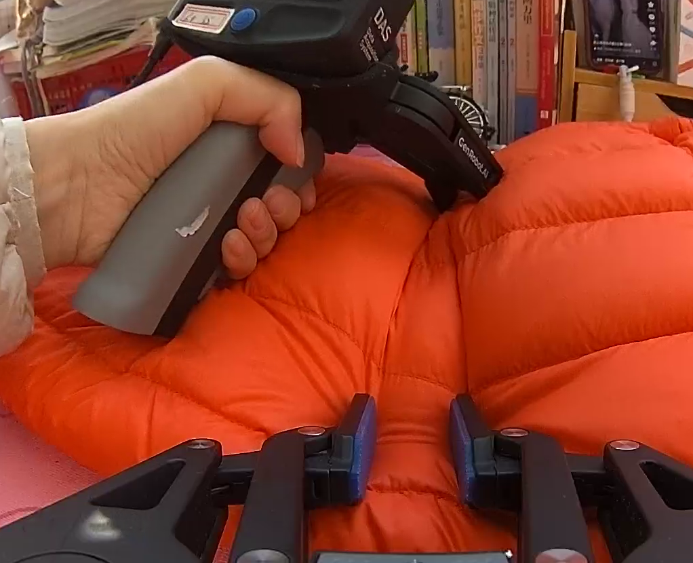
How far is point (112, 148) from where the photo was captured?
0.144m

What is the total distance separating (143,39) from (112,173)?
369 mm

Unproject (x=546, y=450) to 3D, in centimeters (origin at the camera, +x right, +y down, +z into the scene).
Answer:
(3.6, 3.1, 8.3)

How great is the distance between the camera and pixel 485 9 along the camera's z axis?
437 millimetres

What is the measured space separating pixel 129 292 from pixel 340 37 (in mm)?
108

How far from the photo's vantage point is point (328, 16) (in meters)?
0.161

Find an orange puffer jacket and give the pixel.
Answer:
(640,287)

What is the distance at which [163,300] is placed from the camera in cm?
15.8

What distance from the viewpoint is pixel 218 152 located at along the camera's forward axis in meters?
0.168

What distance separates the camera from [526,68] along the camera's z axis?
44.9 centimetres

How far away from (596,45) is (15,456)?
1.738 feet

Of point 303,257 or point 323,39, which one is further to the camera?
point 303,257

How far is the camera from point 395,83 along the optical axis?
20.0cm

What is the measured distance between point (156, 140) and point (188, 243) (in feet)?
0.116

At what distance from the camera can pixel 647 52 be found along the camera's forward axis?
38.3 cm

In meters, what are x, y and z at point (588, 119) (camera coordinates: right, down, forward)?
(0.219, -0.153, 0.413)

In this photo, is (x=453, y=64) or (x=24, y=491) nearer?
(x=24, y=491)

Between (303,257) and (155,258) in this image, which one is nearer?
(155,258)
